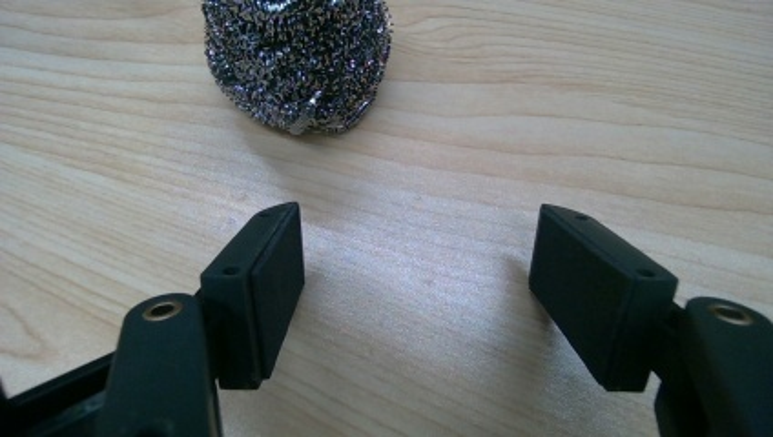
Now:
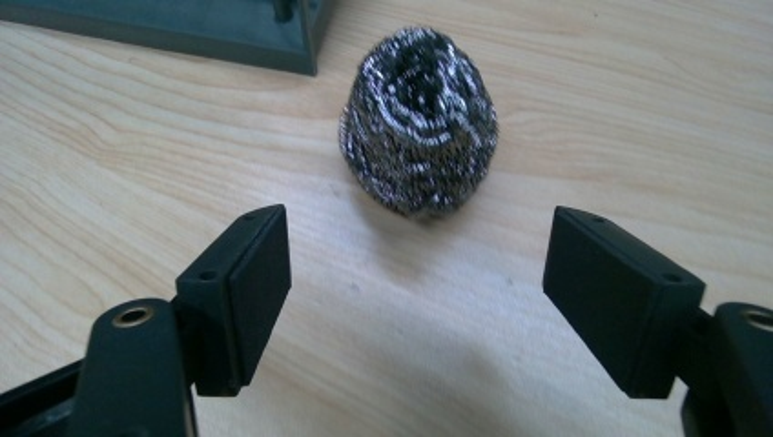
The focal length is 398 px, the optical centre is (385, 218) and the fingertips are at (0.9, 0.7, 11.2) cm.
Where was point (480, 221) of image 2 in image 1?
[383, 135]
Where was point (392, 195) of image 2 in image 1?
[264, 105]
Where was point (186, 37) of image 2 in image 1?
out of view
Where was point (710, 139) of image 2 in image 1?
[639, 32]
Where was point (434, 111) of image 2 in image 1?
out of view
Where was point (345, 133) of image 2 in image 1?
[206, 41]
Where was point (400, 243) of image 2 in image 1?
[288, 168]
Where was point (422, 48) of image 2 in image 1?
out of view
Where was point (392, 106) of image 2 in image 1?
out of view
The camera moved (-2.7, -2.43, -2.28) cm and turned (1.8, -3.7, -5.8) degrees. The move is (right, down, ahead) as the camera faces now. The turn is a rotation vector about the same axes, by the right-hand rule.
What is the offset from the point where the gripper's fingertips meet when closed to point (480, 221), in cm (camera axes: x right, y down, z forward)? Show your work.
In image 1: (383, 135)
Lens distortion: small
Without the rotation = (383, 135) rotated by (-1.8, 3.7, 5.8) degrees = (416, 149)
Shift in y = 149 - 221 = -72 px
Pixels from centre = 149 - 218 = -69 px
Depth = (focal length * move down - pixels from centre * move ahead) / shift = (398 * (-2.43) - (-69) * (-2.28)) / (-72) = (-967.14 - 157.32) / (-72) = -1124.46 / (-72) = 15.6 cm
Right of the camera = (x - centre x) * depth / focal length = (480 - 385) * 15.6 / 398 = 3.7 cm
Down from the camera = (y - centre y) * depth / focal length = (221 - 218) * 15.6 / 398 = 0.1 cm
Offset = (right, down, depth) - fingertips = (3.7, 0.1, 15.6) - (0.9, 0.7, 11.2) = (2.8, -0.6, 4.4) cm
Between the fingers? no
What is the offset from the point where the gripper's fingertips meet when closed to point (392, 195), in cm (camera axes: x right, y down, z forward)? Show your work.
In image 1: (264, 105)
Lens distortion: small
Without the rotation = (264, 105) rotated by (-1.8, 3.7, 5.8) degrees = (303, 110)
Shift in x = 303 - 392 = -89 px
Pixels from centre = 303 - 385 = -82 px
Depth = (focal length * move right - pixels from centre * move ahead) / shift = (398 * (-2.7) - (-82) * (-2.28)) / (-89) = (-1074.6 - 186.96) / (-89) = -1261.56 / (-89) = 14.2 cm
Right of the camera = (x - centre x) * depth / focal length = (392 - 385) * 14.2 / 398 = 0.2 cm
Down from the camera = (y - centre y) * depth / focal length = (195 - 218) * 14.2 / 398 = -0.8 cm
Offset = (right, down, depth) - fingertips = (0.2, -0.8, 14.2) - (0.9, 0.7, 11.2) = (-0.7, -1.5, 3.0) cm
Between the fingers? no
